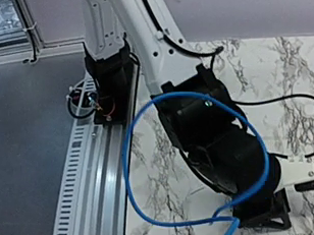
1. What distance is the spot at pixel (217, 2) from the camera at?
84.8 cm.
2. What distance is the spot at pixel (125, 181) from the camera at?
61.6 cm.
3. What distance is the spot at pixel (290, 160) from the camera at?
43.6 cm.
